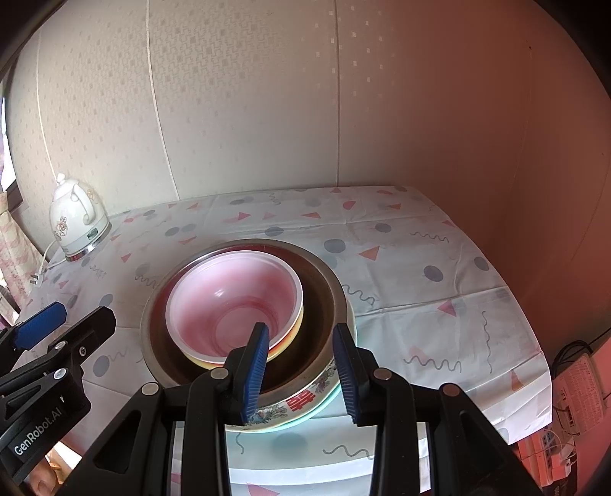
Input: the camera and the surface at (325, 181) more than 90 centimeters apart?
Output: no
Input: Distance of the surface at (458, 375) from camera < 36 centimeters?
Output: yes
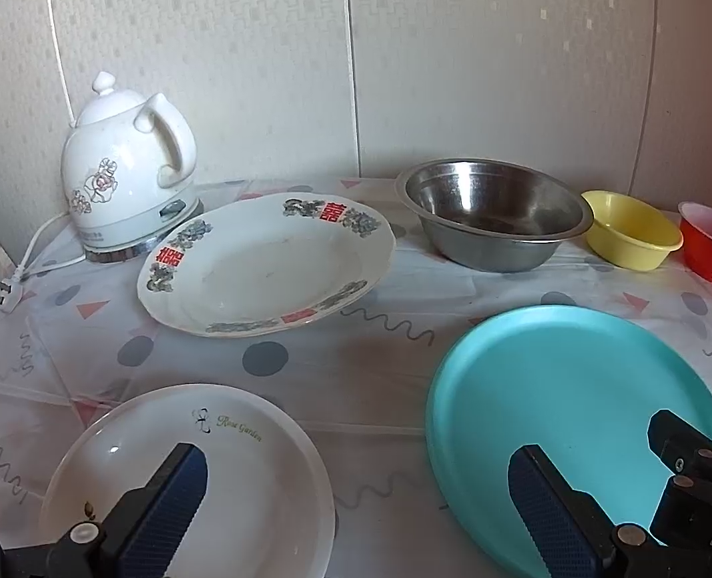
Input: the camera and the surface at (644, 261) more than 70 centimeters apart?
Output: no
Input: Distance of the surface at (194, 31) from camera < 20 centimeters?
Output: no
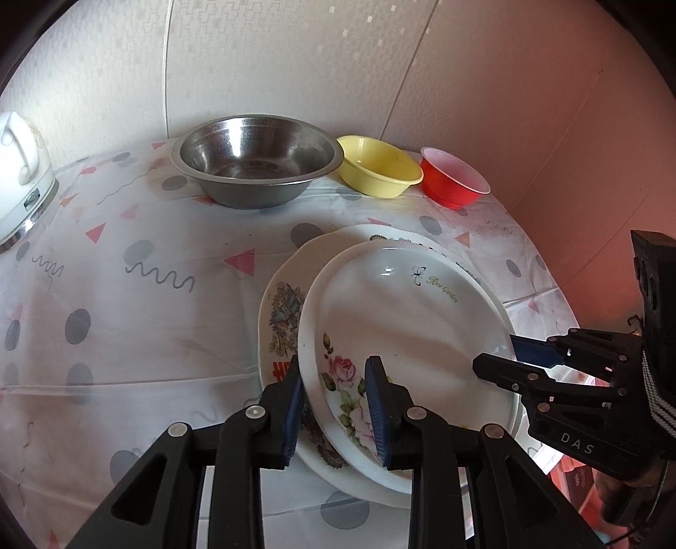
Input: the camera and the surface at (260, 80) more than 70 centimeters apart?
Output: no
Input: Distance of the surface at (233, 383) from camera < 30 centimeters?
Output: yes
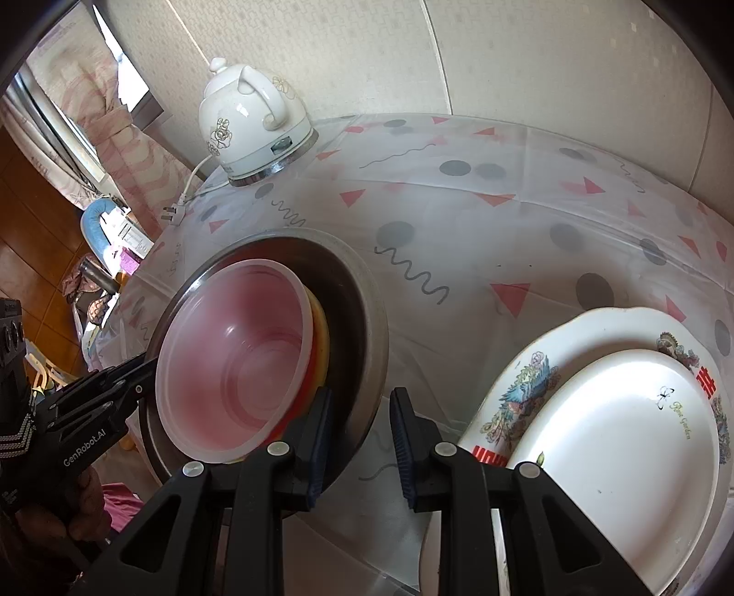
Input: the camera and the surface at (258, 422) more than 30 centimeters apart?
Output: no
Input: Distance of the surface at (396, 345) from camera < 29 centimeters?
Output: yes
